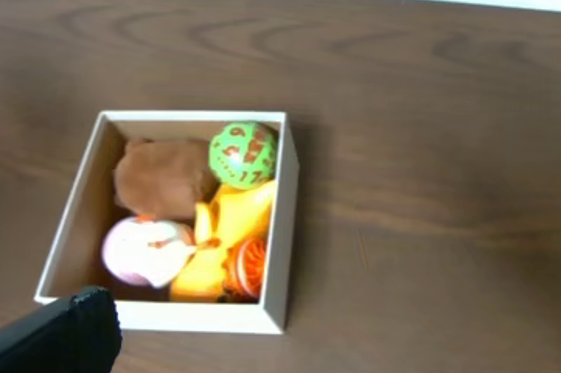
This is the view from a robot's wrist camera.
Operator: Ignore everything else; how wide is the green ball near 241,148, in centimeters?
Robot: 6.2 centimeters
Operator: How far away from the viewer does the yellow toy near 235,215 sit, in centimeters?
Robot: 47.0 centimeters
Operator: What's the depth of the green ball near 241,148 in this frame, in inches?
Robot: 18.1 inches
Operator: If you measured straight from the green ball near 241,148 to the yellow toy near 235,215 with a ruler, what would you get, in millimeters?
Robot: 64 millimeters
